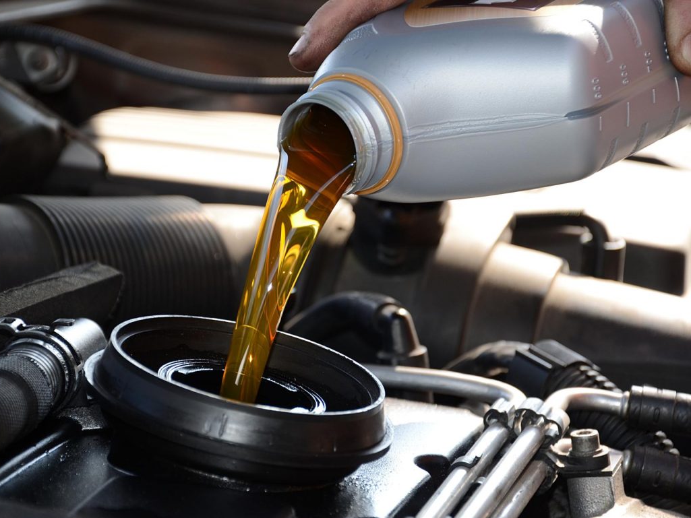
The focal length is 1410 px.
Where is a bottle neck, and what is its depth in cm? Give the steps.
Pixel: (359, 126)
Edges: (317, 81), (395, 173)
Size in pixels = sqrt((395 - 317)**2 + (173 - 81)**2) = 121 px
Physical size ~ 4.2 cm
Distance = focal length * physical size / size in pixels = 1410 * 4.2 / 121 = 48.9 cm
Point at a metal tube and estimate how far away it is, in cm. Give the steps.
Pixel: (445, 384)
Edges: (365, 366), (524, 395)
Size in pixels = sqrt((524 - 365)**2 + (395 - 366)**2) = 162 px
Physical size ~ 6.8 cm
Distance = focal length * physical size / size in pixels = 1410 * 6.8 / 162 = 59.2 cm
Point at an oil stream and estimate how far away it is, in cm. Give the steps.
Pixel: (288, 238)
Edges: (232, 397), (332, 112)
Size in pixels = sqrt((332 - 232)**2 + (397 - 112)**2) = 302 px
Physical size ~ 11.1 cm
Distance = focal length * physical size / size in pixels = 1410 * 11.1 / 302 = 51.8 cm
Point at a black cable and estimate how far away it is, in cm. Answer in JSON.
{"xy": [141, 62], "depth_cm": 90.4}
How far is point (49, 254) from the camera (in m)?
0.635
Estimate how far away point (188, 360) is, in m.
0.532
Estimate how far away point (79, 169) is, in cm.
83.9
